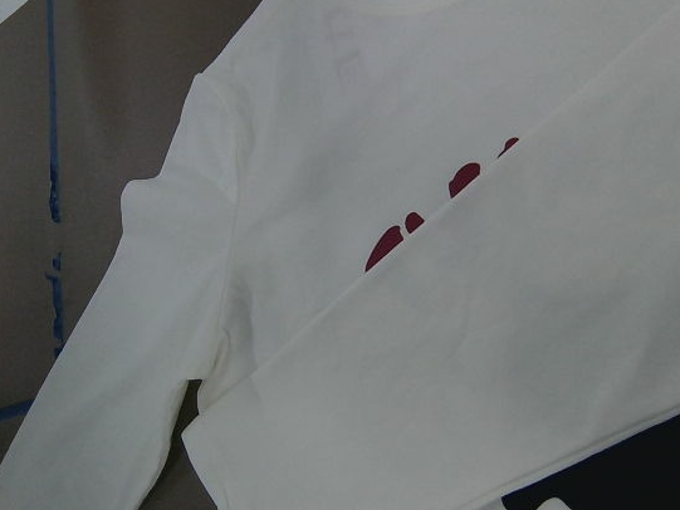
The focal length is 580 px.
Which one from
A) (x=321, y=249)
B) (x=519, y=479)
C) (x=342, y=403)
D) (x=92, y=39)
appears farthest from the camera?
(x=92, y=39)

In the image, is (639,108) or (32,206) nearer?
(639,108)

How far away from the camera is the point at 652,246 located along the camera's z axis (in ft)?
0.827

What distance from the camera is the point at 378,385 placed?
0.308 meters

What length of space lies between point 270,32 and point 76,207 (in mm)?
220

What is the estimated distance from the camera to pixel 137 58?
47.2 cm

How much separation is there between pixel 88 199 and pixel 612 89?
0.389 meters

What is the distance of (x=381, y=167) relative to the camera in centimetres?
33.2

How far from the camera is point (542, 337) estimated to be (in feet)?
0.882

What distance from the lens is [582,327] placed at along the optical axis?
0.854 feet

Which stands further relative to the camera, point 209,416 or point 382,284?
point 209,416

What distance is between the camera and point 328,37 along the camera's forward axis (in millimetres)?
371

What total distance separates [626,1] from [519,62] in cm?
5.4

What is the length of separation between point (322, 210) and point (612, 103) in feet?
0.537

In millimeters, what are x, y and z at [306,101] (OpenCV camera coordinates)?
(-22, -98, 371)

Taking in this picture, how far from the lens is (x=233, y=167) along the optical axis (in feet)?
1.288

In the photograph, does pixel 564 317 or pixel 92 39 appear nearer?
pixel 564 317

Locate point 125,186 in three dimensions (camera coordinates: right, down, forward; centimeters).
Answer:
(-16.7, -5.3, 45.1)

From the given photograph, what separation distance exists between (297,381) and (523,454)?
0.427 feet

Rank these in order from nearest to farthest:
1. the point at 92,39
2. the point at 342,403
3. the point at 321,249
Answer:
the point at 342,403 → the point at 321,249 → the point at 92,39

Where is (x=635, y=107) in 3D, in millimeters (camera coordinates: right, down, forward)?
(136, -68, 267)

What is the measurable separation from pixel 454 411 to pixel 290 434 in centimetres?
9.9

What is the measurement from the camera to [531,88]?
0.295m
